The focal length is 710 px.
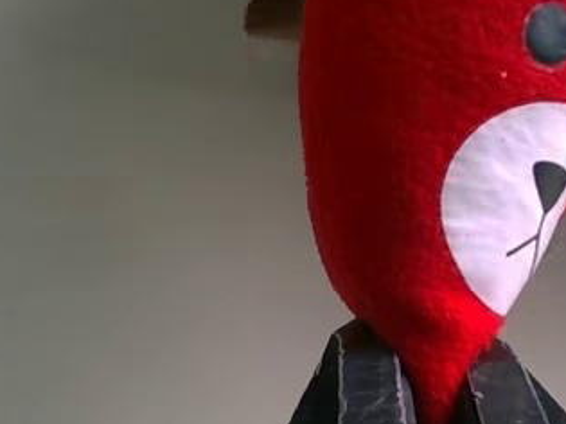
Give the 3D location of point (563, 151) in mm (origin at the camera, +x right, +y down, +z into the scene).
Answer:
(30, -7, 75)

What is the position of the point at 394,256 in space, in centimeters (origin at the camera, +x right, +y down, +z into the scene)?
(1.2, 0.5, 7.4)

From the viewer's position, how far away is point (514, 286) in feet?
0.253

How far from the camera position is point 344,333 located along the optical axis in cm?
8.0

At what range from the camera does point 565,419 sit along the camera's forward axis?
0.068m

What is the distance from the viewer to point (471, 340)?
74mm

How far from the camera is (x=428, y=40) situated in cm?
7.1

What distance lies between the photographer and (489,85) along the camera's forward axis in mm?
71

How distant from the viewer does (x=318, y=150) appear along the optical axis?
0.257 ft

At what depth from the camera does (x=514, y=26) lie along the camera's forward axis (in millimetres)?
71

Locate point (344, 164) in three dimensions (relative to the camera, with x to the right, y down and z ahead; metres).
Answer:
(0.007, -0.005, 0.076)

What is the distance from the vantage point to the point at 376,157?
0.242 feet
